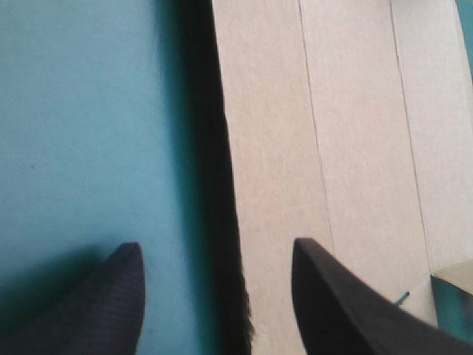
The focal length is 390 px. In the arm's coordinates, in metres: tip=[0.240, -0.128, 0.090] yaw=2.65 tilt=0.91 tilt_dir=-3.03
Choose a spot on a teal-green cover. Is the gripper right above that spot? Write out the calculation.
Teal-green cover: pixel (57, 136)
Going straight down, the gripper lands at: (161, 261)
Offset right in the image: about -0.036 m
Offset up in the image: about 0.041 m
Image right, in the arm's axes = (cos(yaw), sin(yaw)) = (cos(2.65), sin(2.65)) = (-0.882, 0.472)
Image up, in the arm's axes = (-sin(yaw), cos(yaw)) = (-0.472, -0.882)
Move = offset right * image right + offset up * image up = -0.036 * (-0.882, 0.472) + 0.041 * (-0.472, -0.882) = (0.012, -0.053) m
Target = tip + move = (0.240, -0.128) + (0.012, -0.053) = (0.252, -0.181) m
Distance to move = sqrt(0.012^2 + (-0.053)^2) = 0.054 m
Lined up (within 0.02 m)? 0.054 >= 0.02, so no
